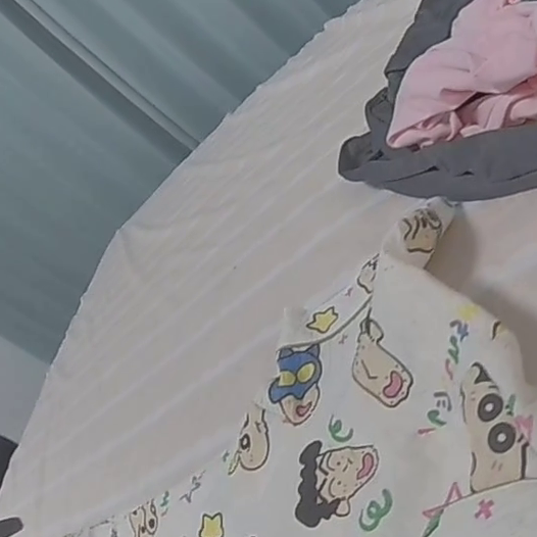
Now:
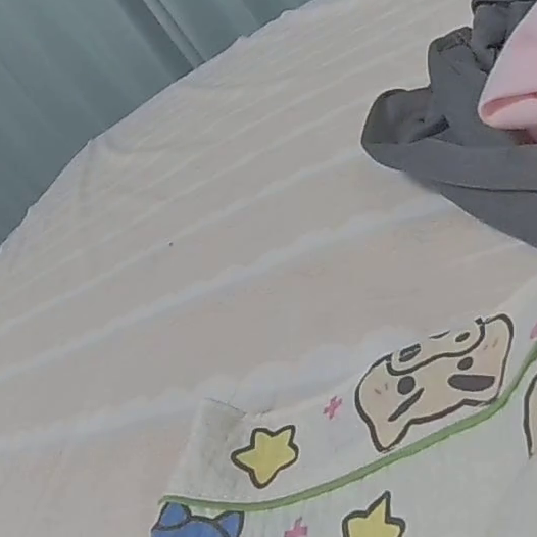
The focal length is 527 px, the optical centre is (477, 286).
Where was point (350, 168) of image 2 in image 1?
[336, 189]
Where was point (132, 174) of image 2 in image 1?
[176, 239]
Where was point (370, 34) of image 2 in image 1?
[329, 95]
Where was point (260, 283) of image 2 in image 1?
[301, 262]
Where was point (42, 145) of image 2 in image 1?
[68, 246]
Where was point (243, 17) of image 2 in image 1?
[220, 94]
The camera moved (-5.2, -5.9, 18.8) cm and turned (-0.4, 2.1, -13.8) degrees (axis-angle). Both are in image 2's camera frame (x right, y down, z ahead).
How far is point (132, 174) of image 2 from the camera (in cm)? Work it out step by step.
Match in image 1: (176, 239)
Lens distortion: too large to triangulate
Estimated depth ≈ 58.7 cm
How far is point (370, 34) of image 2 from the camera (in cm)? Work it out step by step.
Match in image 1: (329, 95)
Lens distortion: too large to triangulate
Estimated depth ≈ 49.7 cm
